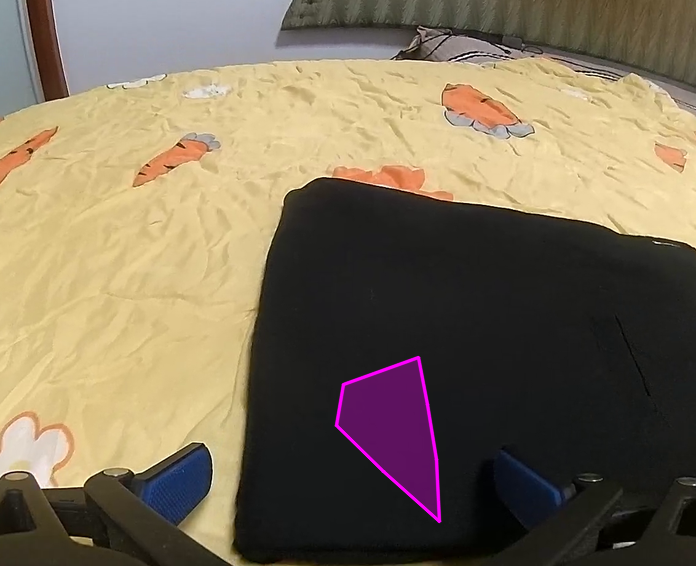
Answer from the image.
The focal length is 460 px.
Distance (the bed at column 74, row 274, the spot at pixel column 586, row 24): 150cm
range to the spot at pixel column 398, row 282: 21cm
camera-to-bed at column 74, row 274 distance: 25cm
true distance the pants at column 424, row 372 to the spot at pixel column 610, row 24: 151cm
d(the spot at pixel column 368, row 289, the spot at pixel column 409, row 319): 3cm
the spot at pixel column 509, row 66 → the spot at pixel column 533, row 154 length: 45cm
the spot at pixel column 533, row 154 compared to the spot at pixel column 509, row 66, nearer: The spot at pixel column 533, row 154
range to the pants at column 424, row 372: 17cm
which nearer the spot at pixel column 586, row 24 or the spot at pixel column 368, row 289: The spot at pixel column 368, row 289
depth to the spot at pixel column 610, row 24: 111cm
